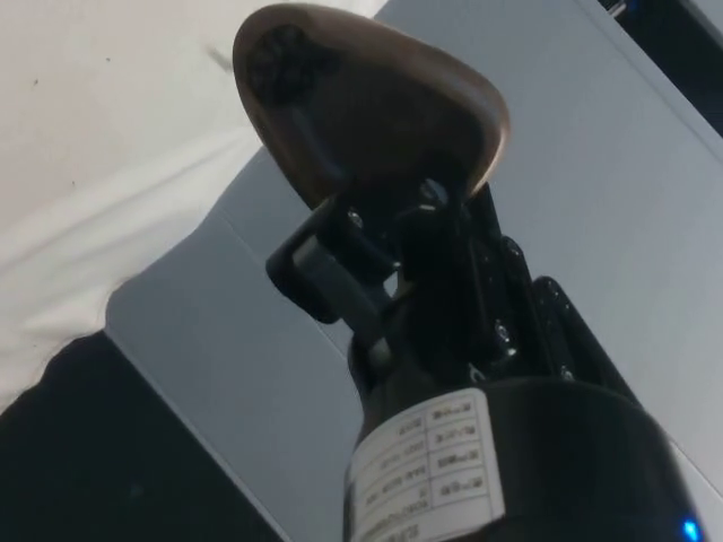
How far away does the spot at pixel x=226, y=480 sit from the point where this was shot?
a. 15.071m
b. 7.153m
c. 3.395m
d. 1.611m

d

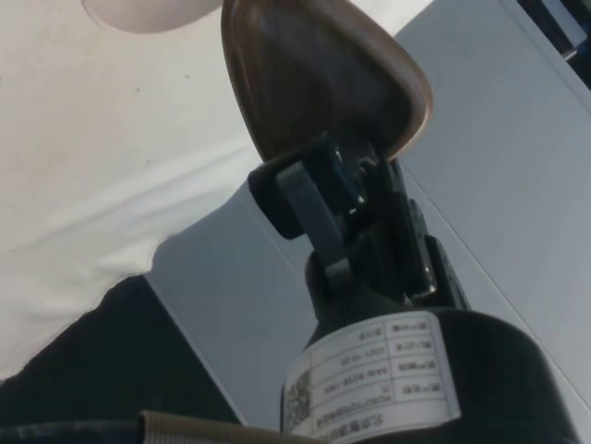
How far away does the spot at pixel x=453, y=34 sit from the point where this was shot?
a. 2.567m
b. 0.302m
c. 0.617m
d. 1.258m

d

